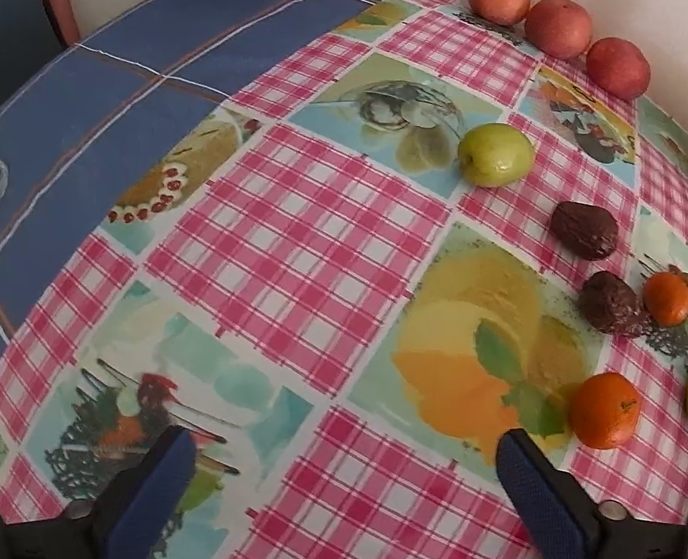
**Is point (24, 375) more remote from the camera than point (90, 235)? Write 1 for yes and 0 for no.**
0

**What depth would a depth sensor at the camera report for point (63, 199)? Write numbers in words.**
Twenty centimetres

**What distance is there between point (639, 237) and the orange near (606, 410)? Write numbers in words.**
Sixteen centimetres

